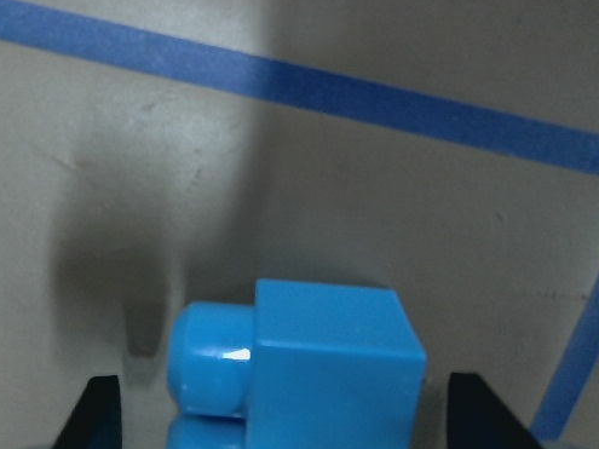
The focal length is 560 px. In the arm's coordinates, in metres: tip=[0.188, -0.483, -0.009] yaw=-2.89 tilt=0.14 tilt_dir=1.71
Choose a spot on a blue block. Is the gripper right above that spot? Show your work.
Blue block: at (309, 373)
Where the gripper would land: (287, 383)
Error right in the image ≈ 0.004 m
Error up in the image ≈ 0.023 m
Image right, in the arm's axes = (cos(yaw), sin(yaw)) = (cos(-2.89), sin(-2.89)) = (-0.969, -0.249)
Image up, in the arm's axes = (-sin(yaw), cos(yaw)) = (0.249, -0.969)
Move = error right · image right + error up · image up = 0.004 · (-0.969, -0.249) + 0.023 · (0.249, -0.969) = (0.002, -0.023) m
Goal = tip + move = (0.188, -0.483) + (0.002, -0.023) = (0.190, -0.506) m
Distance to move = √(0.002² + (-0.023)²) = 0.023 m
Lined up (within 0.02 m)? 0.023 ≥ 0.02, so no
